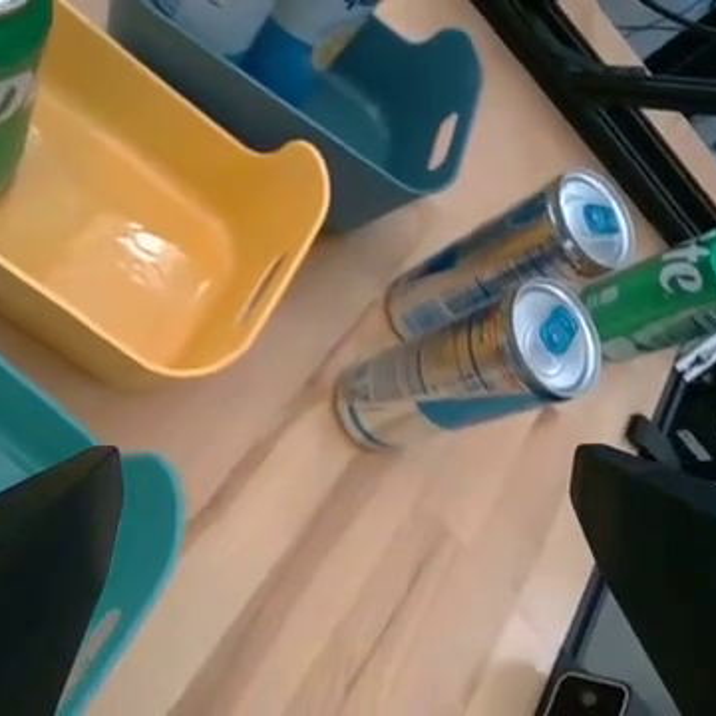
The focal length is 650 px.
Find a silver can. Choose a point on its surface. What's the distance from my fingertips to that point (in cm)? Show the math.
Where the fingertips would meet: pixel (345, 477), depth ≈ 11.0 cm
Silver can: pixel (561, 237), depth ≈ 30.1 cm
Forward = object depth - fingertip depth = 30.1 - 11.0 = 19.1 cm
Right of the fingertips ≈ 11.9 cm
Down from the fingertips ≈ -7.9 cm
Total distance = sqrt(forward^2 + right^2 + down^2) = sqrt(19.1^2 + 11.9^2 + (-7.9)^2) = 23.9 cm
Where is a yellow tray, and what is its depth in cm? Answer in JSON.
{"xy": [142, 245], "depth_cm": 34.2}
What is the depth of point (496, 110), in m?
0.532
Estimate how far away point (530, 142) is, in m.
0.541
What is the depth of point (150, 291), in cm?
33.7
